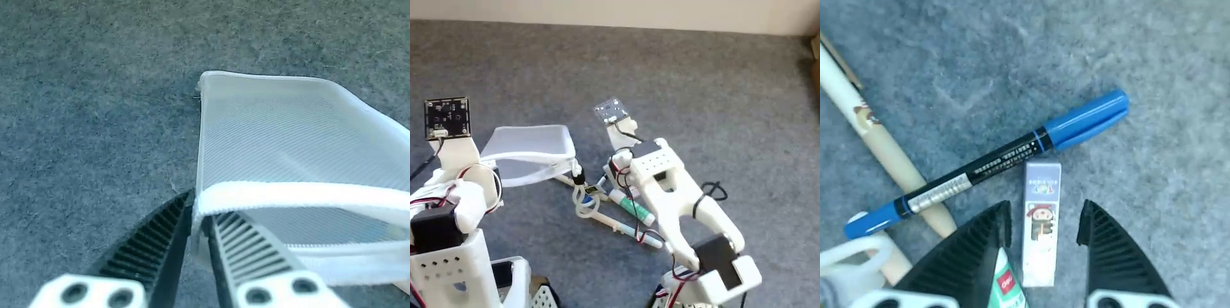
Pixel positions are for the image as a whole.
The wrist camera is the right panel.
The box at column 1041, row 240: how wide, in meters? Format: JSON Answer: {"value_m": 0.016}
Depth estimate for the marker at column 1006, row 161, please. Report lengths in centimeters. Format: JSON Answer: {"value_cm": 13.3}
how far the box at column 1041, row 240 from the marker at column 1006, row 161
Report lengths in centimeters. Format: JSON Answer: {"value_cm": 4.1}
